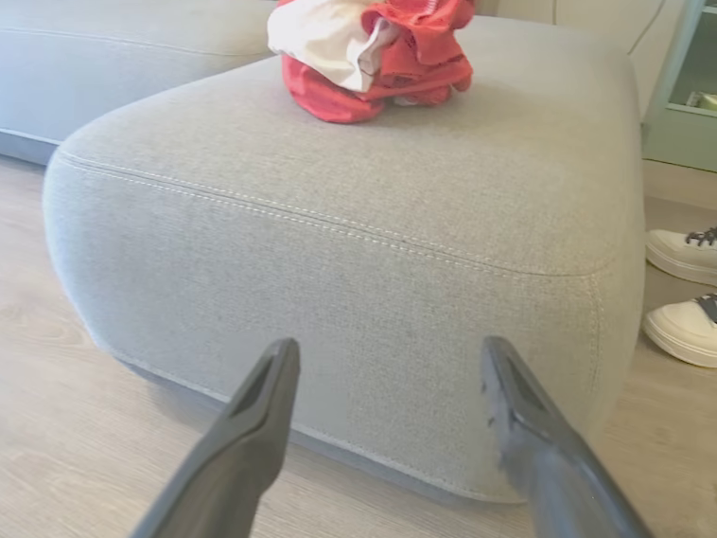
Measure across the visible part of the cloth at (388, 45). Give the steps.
True size ≈ 16.2 cm
Edges: (270, 45), (459, 45)
Size in pixels = 459 − 270 = 189 px
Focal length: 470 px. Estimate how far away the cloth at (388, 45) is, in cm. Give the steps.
Distance = focal length × true size / size in pixels = 470 × 16.2 / 189 = 40.3 cm
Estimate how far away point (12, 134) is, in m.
1.003
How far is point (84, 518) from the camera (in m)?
0.483
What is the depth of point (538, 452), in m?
0.076
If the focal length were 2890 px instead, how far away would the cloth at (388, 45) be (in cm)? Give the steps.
Distance = focal length × true size / size in pixels = 2890 × 16.2 / 189 = 247.7 cm
